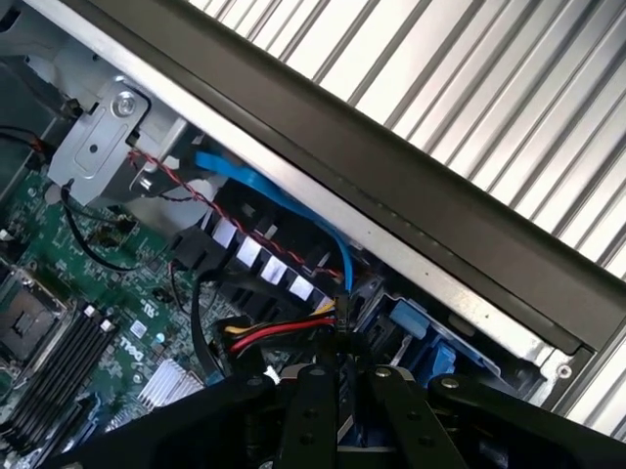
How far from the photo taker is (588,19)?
1.033ft

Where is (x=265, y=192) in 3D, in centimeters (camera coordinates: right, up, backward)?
(-2.1, 2.1, -17.6)

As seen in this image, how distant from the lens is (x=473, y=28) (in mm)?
331

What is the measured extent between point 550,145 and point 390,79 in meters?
0.14

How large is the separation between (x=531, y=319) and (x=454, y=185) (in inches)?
2.35

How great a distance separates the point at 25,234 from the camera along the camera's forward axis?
36.4 centimetres

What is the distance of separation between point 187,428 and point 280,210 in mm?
164

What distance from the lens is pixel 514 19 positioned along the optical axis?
0.33 metres

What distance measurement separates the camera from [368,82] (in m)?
0.34

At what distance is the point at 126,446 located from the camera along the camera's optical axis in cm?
7.3

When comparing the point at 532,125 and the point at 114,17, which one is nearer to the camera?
the point at 114,17

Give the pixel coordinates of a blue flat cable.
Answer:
[256, 181]

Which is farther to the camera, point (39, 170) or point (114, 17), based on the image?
point (39, 170)

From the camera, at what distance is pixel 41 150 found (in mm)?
330

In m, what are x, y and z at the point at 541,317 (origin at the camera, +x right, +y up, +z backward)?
(0.087, -0.030, -0.145)

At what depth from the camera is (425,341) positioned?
20.0 cm

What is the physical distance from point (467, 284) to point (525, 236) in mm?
29

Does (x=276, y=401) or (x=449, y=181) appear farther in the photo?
(x=449, y=181)
